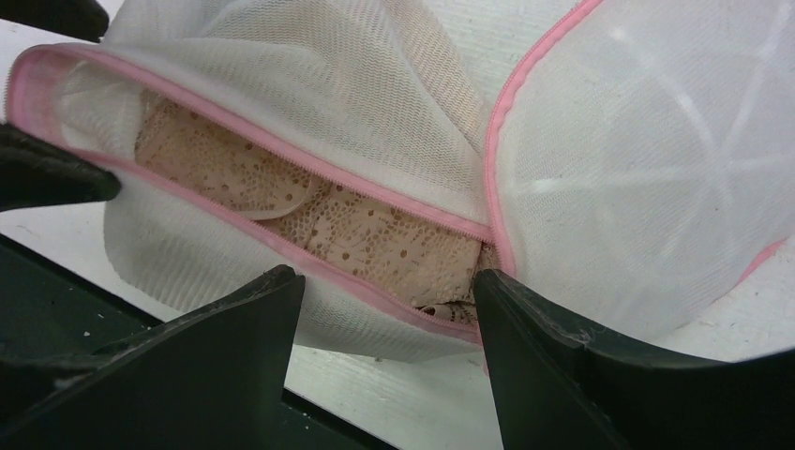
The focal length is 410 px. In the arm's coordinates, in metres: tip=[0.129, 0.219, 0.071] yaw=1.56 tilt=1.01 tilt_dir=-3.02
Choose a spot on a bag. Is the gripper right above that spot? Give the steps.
Bag: pixel (299, 140)
Where the gripper would land: (386, 274)
Error right in the picture ≈ -0.025 m
Error up in the picture ≈ 0.046 m
Picture right, in the arm's axes = (cos(yaw), sin(yaw)) = (cos(1.56), sin(1.56)) = (0.011, 1.000)
Picture up, in the arm's axes = (-sin(yaw), cos(yaw)) = (-1.000, 0.011)
Move = error right × picture right + error up × picture up = -0.025 × (0.011, 1.000) + 0.046 × (-1.000, 0.011) = (-0.046, -0.024) m
New position = tip + move = (0.129, 0.219) + (-0.046, -0.024) = (0.083, 0.195) m
Distance to move = √((-0.046)² + (-0.024)²) = 0.052 m
Lined up (within 0.02 m)? 0.052 ≥ 0.02, so no
